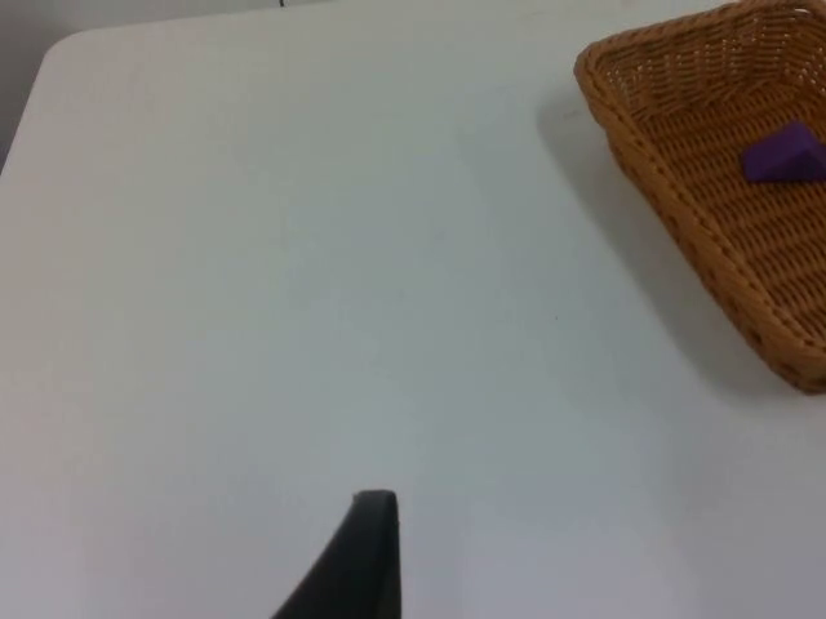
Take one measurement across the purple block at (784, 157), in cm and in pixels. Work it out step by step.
True span ≈ 3.6 cm
Endpoints: (784, 127), (784, 181)
Apparent span = 181 - 127 = 54 px
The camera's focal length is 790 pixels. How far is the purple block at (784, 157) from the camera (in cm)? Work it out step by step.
Depth = focal length * true span / apparent span = 790 * 3.6 / 54 = 52.7 cm
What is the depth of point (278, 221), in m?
0.551
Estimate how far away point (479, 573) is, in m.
0.386
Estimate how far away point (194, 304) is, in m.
0.507
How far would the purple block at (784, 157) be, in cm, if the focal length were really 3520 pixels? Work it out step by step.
Depth = focal length * true span / apparent span = 3520 * 3.6 / 54 = 234.7 cm
